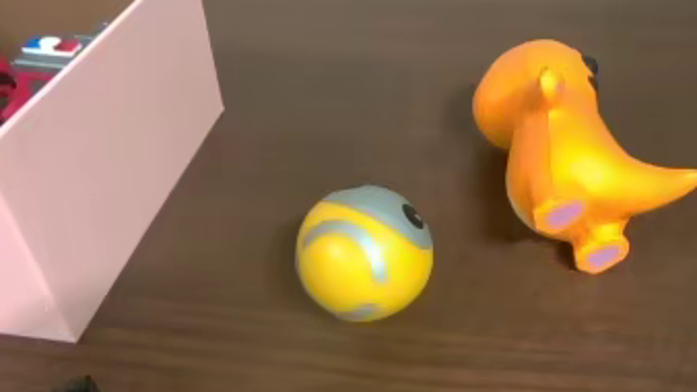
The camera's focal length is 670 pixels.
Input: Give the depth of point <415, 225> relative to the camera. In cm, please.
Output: It's about 27.4cm away.
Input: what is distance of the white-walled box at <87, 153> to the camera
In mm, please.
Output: That's 296mm.
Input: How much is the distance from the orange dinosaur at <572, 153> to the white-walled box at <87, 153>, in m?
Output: The distance is about 0.207m.
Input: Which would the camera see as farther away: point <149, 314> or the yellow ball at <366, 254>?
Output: It would be point <149, 314>.
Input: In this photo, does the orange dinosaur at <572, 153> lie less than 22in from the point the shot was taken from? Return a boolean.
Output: true
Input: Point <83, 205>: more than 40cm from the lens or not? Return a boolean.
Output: false
